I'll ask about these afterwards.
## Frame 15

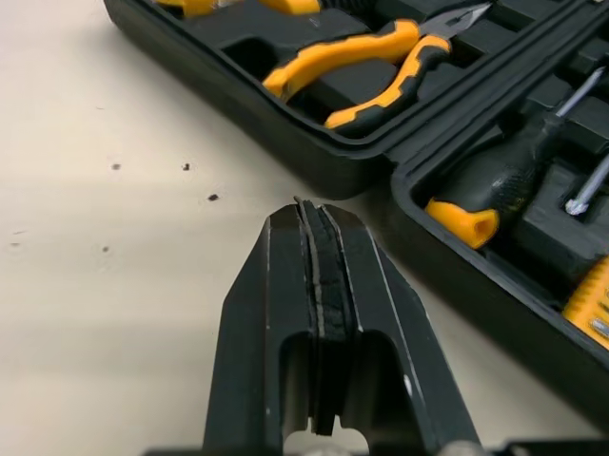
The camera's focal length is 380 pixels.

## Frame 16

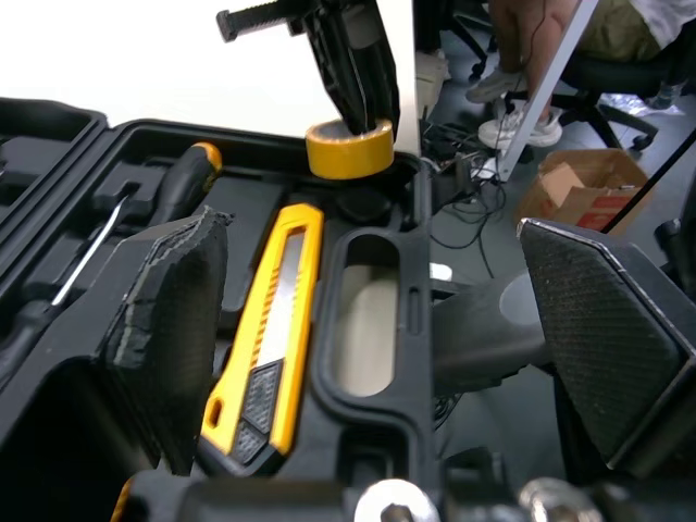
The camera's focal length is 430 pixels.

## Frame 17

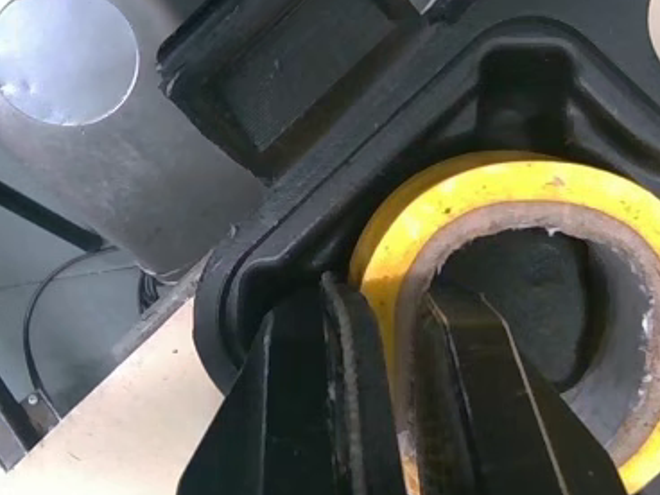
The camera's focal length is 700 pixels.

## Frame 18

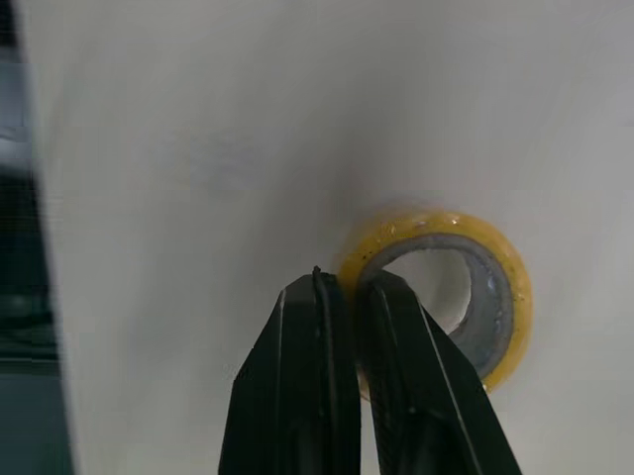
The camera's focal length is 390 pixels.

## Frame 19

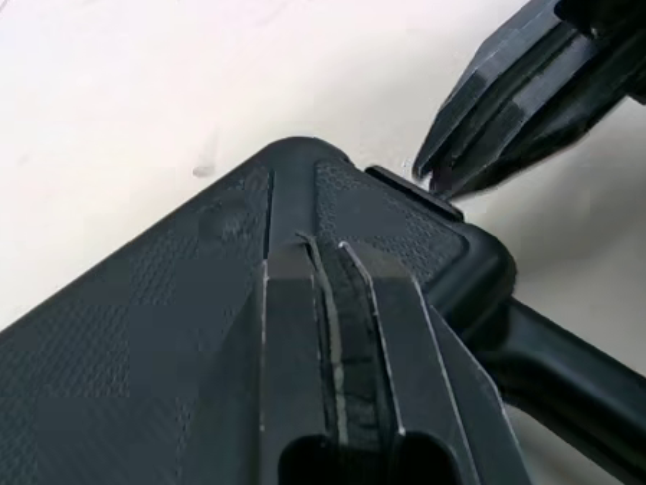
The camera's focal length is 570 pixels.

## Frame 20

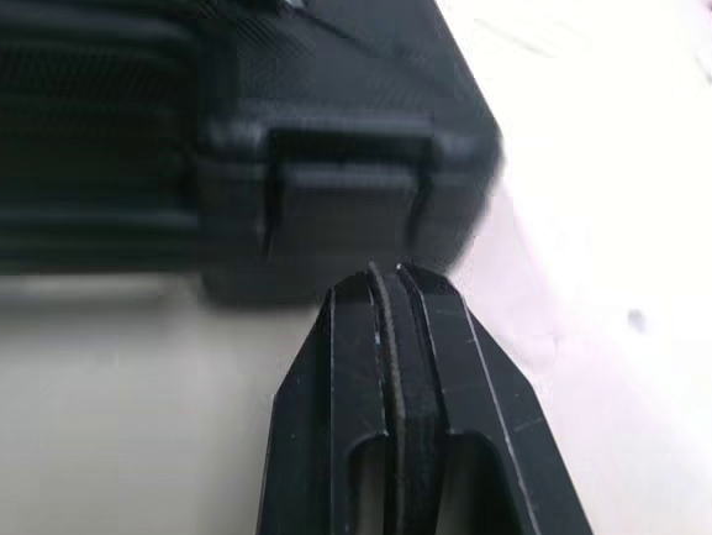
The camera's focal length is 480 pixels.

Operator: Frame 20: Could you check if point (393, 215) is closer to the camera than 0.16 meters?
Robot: Yes.
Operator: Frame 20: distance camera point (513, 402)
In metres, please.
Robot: The camera depth at point (513, 402) is 0.061 meters.
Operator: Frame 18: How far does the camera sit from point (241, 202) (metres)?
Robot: Seen from the camera, point (241, 202) lies at a depth of 0.123 meters.
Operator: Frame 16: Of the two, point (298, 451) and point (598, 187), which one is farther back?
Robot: Out of point (298, 451) and point (598, 187), the one further from the camera is point (598, 187).
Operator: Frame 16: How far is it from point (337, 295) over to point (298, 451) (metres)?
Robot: Measured point to point, point (337, 295) and point (298, 451) are 0.067 meters apart.
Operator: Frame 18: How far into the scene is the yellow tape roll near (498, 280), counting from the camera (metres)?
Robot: The yellow tape roll near (498, 280) lies at roughly 0.093 meters from the camera.
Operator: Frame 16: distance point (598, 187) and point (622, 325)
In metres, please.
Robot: The straight-line distance between point (598, 187) and point (622, 325) is 1.393 meters.
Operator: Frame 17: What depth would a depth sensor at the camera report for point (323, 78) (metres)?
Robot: In camera coordinates, point (323, 78) has a depth of 0.097 meters.
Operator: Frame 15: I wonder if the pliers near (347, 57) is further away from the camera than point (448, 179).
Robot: Yes.
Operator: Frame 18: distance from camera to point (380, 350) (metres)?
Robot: Point (380, 350) appears at a camera distance of 0.067 meters.
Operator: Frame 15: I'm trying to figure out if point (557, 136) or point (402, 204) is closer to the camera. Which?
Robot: Comparing point (557, 136) and point (402, 204), the smaller distance from the camera belongs to point (402, 204).
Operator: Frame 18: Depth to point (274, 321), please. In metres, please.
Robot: The range from the camera to point (274, 321) is 0.071 meters.
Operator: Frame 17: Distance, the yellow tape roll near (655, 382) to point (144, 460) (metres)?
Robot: The 3D distance between the yellow tape roll near (655, 382) and point (144, 460) comes to 0.094 meters.
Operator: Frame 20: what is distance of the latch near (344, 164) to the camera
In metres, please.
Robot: From the look of it, the latch near (344, 164) is 0.089 meters from the camera.
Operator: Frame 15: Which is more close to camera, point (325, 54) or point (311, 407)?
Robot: Out of point (325, 54) and point (311, 407), closest to the camera is point (311, 407).
